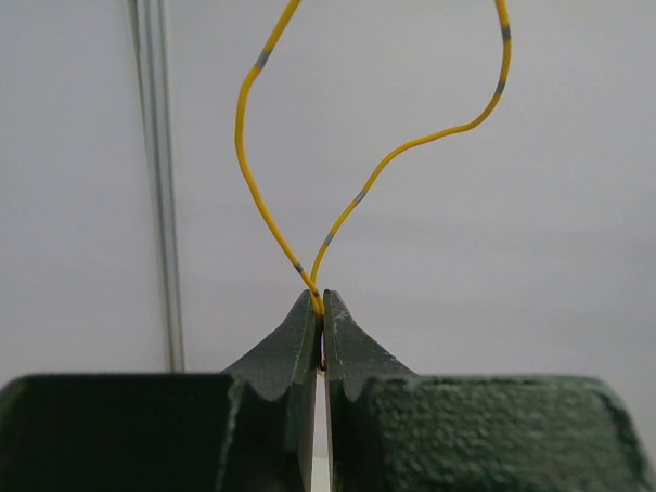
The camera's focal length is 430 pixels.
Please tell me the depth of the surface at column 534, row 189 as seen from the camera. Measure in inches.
Around 25.8 in.
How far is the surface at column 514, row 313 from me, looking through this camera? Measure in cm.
I'd say 74.5 cm.
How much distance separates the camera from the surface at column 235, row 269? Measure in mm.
749 mm or so.
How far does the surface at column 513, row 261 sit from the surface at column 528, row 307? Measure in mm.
96 mm
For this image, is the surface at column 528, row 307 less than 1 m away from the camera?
Yep.
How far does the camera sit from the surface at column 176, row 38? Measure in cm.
About 59.0 cm from the camera.
